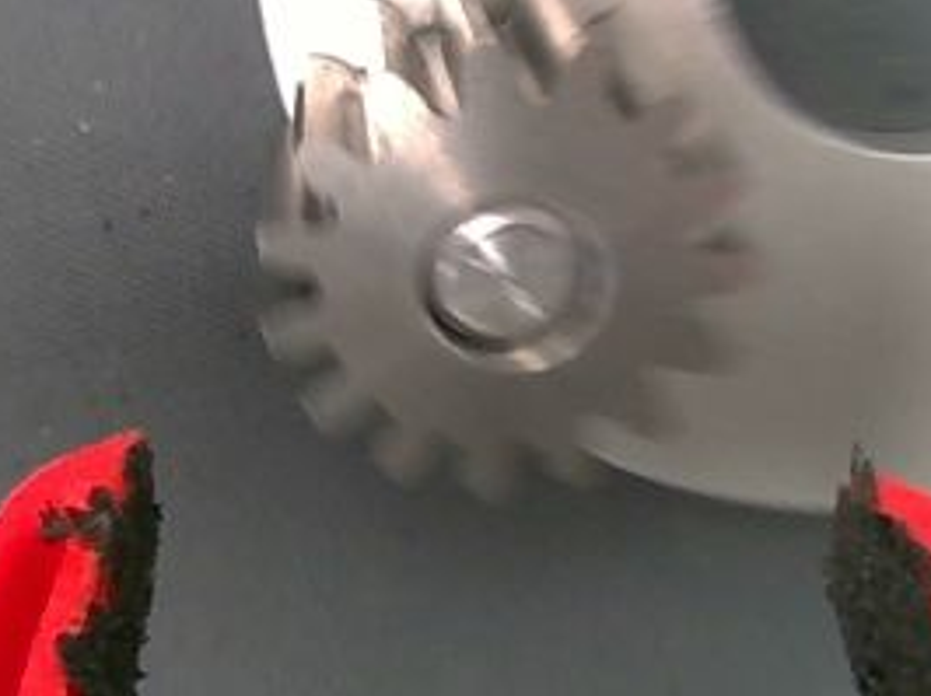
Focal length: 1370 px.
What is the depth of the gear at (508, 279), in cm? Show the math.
Physical size ~ 4.7 cm
Opposite edges: (325, 60), (636, 433)
Apparent size = sqrt((636 - 325)**2 + (433 - 60)**2) = 486 px
Distance = focal length * physical size / apparent size = 1370 * 4.7 / 486 = 13.2 cm
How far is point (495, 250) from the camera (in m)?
0.122
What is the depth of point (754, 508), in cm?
16.6
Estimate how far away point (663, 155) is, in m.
0.123
